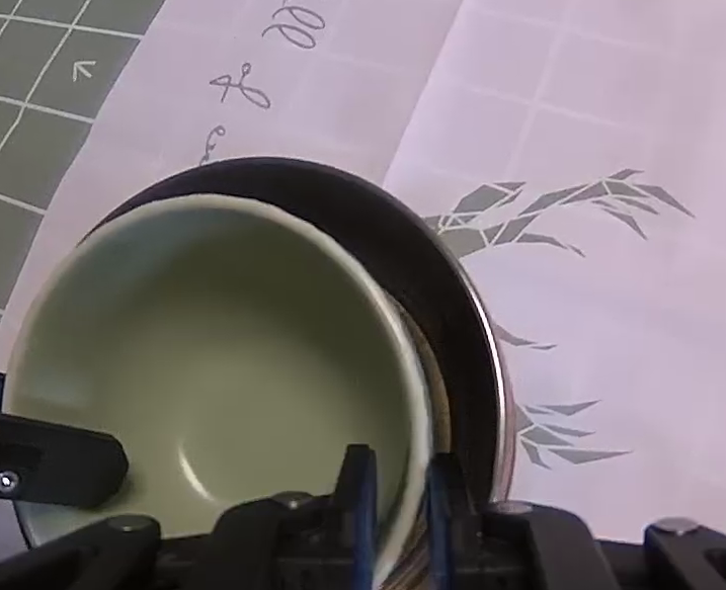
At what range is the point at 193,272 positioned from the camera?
165mm

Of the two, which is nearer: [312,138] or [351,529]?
[351,529]

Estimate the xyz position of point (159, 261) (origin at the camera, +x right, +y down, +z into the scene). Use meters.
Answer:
(-0.044, -0.007, 0.161)

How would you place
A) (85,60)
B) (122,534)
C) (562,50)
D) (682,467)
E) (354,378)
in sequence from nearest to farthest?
(122,534)
(354,378)
(682,467)
(562,50)
(85,60)

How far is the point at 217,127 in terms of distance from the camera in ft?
1.01

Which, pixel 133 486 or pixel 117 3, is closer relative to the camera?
pixel 133 486

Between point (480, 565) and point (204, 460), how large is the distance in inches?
3.62

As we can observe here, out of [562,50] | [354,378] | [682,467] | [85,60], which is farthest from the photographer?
[85,60]

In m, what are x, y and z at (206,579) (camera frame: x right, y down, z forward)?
(-0.017, 0.031, 0.078)

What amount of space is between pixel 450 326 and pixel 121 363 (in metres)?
0.07

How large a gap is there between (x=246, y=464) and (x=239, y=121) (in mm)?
178

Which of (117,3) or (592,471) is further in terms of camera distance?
(117,3)

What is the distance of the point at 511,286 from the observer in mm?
260

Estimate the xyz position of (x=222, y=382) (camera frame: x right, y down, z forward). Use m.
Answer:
(-0.032, 0.020, 0.172)

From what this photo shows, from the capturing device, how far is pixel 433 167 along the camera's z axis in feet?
0.92

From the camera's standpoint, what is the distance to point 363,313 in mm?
146

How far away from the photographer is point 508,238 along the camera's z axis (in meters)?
0.27

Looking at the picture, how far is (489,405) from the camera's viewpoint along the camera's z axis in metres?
0.14

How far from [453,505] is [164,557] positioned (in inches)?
1.77

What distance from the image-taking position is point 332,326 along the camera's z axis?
160 millimetres

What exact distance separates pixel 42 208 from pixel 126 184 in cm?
4.5

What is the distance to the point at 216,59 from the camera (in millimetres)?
322

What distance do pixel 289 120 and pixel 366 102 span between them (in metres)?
0.03
